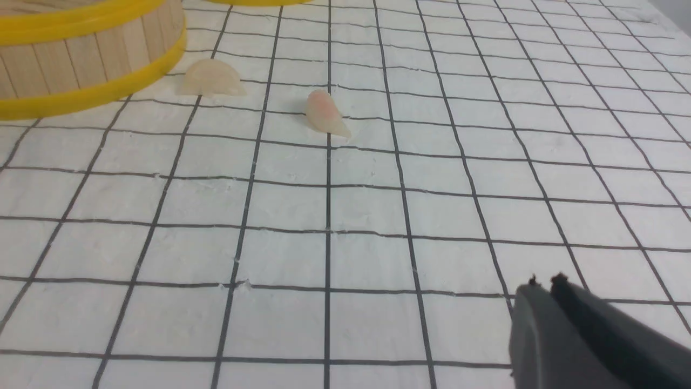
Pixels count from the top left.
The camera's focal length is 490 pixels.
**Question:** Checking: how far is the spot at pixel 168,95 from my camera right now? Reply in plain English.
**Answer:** The spot at pixel 168,95 sits about 365 millimetres away.

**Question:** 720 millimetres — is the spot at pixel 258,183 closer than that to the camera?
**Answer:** yes

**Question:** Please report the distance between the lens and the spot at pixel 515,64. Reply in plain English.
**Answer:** Approximately 461 millimetres.

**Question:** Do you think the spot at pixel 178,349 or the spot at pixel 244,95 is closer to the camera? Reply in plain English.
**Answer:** The spot at pixel 178,349.

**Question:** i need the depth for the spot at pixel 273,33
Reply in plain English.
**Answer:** 457 millimetres.

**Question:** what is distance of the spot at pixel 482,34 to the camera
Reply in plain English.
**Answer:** About 504 millimetres.

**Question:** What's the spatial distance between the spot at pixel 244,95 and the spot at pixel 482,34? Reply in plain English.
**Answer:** Around 266 millimetres.

